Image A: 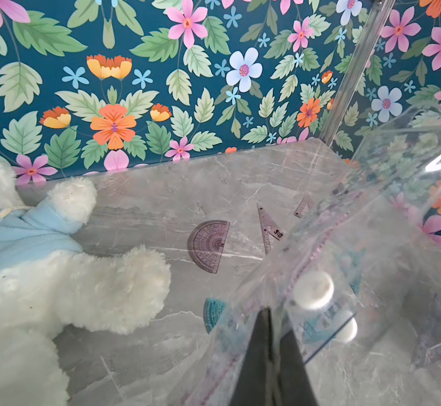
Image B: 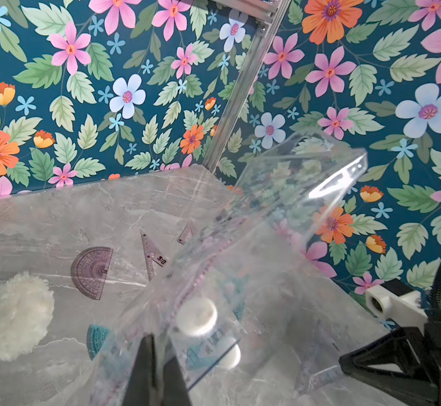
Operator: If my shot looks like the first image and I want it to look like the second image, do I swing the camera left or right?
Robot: right
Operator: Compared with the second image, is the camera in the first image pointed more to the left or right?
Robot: left
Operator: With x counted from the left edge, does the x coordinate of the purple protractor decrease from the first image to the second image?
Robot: yes
